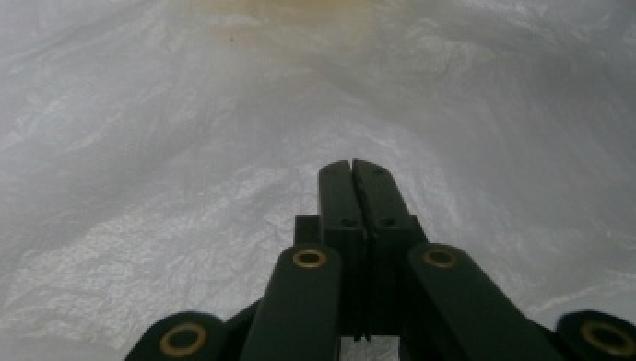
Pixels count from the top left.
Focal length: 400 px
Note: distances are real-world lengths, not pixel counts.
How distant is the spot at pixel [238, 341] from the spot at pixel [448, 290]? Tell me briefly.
Around 0.034 meters.
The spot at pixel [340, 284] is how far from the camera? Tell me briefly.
About 0.065 meters from the camera.
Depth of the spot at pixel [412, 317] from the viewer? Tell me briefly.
It's about 0.072 meters away.
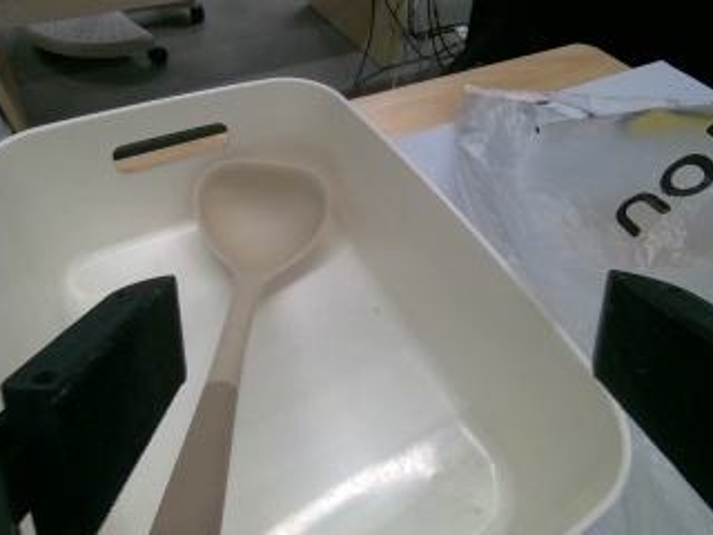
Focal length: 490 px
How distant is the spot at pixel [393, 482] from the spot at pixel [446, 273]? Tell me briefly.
Around 0.108 meters.
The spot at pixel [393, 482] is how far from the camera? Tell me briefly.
About 0.240 meters from the camera.
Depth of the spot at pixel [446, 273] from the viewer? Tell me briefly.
It's about 0.252 meters away.
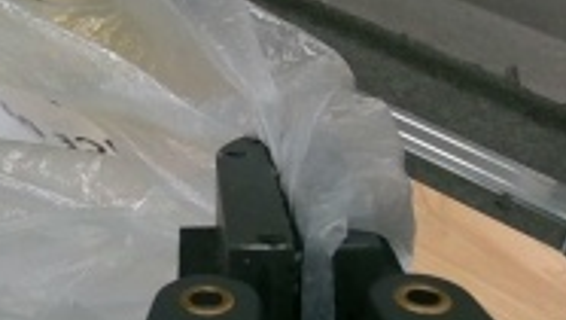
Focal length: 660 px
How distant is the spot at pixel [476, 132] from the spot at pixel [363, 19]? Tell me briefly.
Around 0.359 meters.
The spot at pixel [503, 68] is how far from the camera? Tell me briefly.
About 1.470 meters from the camera.
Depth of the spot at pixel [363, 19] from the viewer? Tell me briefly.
It's about 1.500 meters away.
